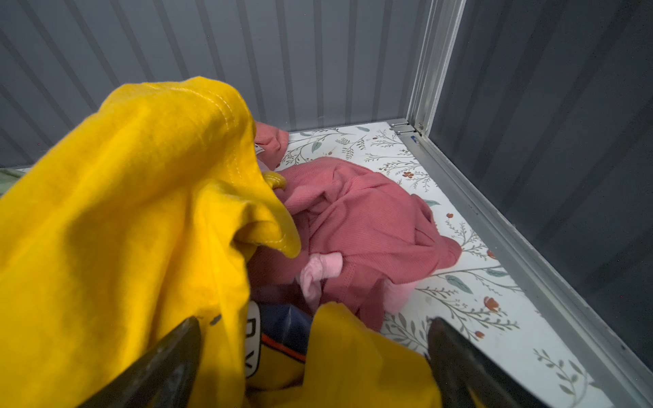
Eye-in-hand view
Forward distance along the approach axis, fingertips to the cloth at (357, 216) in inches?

4.0in.

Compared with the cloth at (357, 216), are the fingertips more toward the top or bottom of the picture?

Bottom.

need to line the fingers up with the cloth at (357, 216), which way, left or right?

Right.

